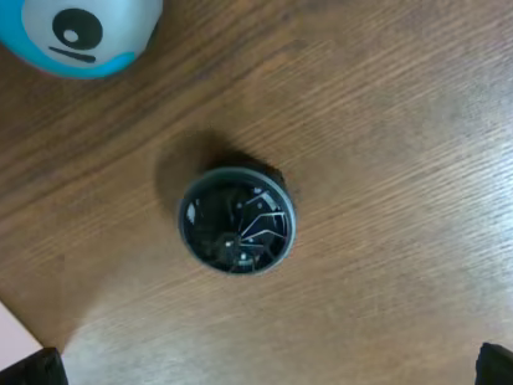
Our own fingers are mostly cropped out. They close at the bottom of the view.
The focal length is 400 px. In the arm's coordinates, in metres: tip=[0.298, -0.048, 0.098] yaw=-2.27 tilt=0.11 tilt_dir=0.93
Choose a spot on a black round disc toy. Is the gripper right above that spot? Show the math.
Black round disc toy: at (236, 216)
Going straight down, the gripper lands at: (282, 219)
Gap right in the image ≈ -0.020 m
Gap up in the image ≈ 0.002 m
Image right, in the arm's axes = (cos(yaw), sin(yaw)) = (cos(-2.27), sin(-2.27)) = (-0.644, -0.765)
Image up, in the arm's axes = (-sin(yaw), cos(yaw)) = (0.765, -0.644)
Move = gap right × image right + gap up × image up = -0.020 × (-0.644, -0.765) + 0.002 × (0.765, -0.644) = (0.014, 0.014) m
New position = tip + move = (0.298, -0.048) + (0.014, 0.014) = (0.312, -0.034) m
Length of the move = √(0.014² + 0.014²) = 0.01980 m
Lined up (within 0.02 m)? 0.01980 < 0.02, so yes
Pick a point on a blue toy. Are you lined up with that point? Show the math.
Blue toy: at (80, 37)
Going straight down, the gripper lands at: (282, 219)
Gap right in the image ≈ -0.061 m
Gap up in the image ≈ 0.071 m
Image right, in the arm's axes = (cos(yaw), sin(yaw)) = (cos(-2.27), sin(-2.27)) = (-0.644, -0.765)
Image up, in the arm's axes = (-sin(yaw), cos(yaw)) = (0.765, -0.644)
Move = gap right × image right + gap up × image up = -0.061 × (-0.644, -0.765) + 0.071 × (0.765, -0.644) = (0.094, 0.001) m
New position = tip + move = (0.298, -0.048) + (0.094, 0.001) = (0.392, -0.047) m
Length of the move = √(0.094² + 0.001²) = 0.094 m
Lined up (within 0.02 m)? 0.094 ≥ 0.02, so no
